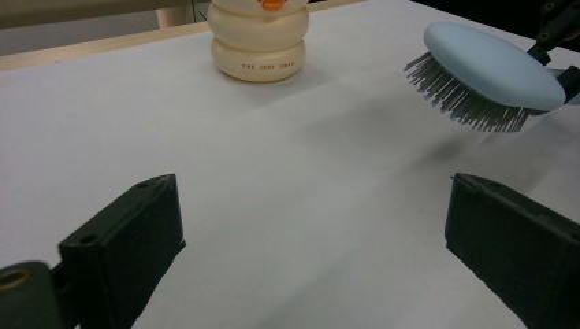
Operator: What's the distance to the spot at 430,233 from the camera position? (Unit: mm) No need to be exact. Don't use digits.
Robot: One hundred ninety millimetres.
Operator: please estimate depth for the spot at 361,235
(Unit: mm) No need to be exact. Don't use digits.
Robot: One hundred eighty-seven millimetres.
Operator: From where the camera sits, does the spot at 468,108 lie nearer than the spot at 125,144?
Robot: Yes.
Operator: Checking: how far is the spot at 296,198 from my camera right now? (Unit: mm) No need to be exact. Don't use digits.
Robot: Two hundred five millimetres.
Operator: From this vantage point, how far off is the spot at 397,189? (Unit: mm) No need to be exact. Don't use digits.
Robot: Two hundred seventeen millimetres.
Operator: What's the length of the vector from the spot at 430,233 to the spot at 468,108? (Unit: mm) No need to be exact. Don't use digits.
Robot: Eighty-five millimetres.
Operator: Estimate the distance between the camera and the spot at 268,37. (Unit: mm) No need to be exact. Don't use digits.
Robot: Two hundred seventy-two millimetres.
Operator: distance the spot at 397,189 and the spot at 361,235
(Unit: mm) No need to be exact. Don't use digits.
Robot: Fifty-two millimetres.
